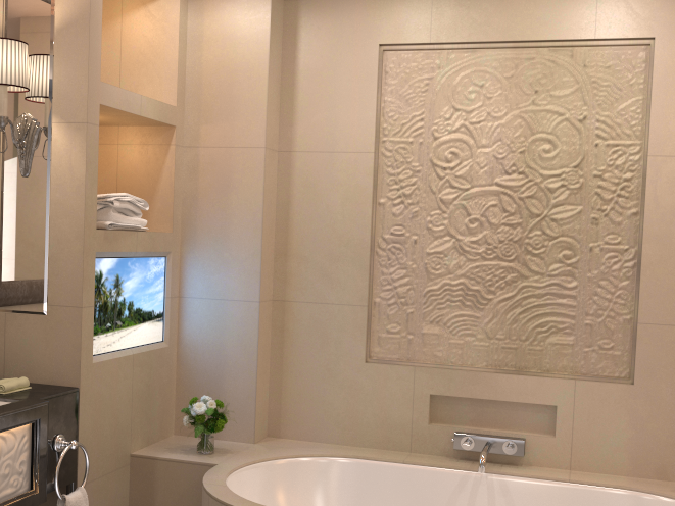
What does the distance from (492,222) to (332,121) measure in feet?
2.60

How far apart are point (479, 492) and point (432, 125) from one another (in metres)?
1.48

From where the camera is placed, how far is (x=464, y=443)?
360 centimetres

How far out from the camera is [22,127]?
3168 millimetres

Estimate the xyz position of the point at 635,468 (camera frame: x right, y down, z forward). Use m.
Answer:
(1.15, 0.84, 3.50)

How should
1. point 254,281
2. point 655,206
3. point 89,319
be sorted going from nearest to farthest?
1. point 89,319
2. point 655,206
3. point 254,281

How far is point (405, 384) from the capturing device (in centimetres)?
375

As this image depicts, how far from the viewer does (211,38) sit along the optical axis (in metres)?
3.82

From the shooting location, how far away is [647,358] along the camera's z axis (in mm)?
3489

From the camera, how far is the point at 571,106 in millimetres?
3593

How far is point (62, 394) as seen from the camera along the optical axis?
3.03 meters

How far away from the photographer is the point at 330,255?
3838mm

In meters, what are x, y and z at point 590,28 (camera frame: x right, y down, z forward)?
(0.97, -0.87, 3.55)

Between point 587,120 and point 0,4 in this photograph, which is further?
point 587,120

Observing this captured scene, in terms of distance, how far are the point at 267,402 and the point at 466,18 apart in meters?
1.80

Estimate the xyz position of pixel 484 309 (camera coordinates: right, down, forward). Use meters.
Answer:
(0.60, 0.23, 3.69)

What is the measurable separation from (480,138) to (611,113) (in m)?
0.51

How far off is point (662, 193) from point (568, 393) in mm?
848

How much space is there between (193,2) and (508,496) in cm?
239

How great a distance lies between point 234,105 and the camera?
3.79 metres

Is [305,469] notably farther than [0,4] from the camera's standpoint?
Yes

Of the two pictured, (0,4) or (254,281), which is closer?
(0,4)

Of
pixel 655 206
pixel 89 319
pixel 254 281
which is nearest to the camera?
pixel 89 319
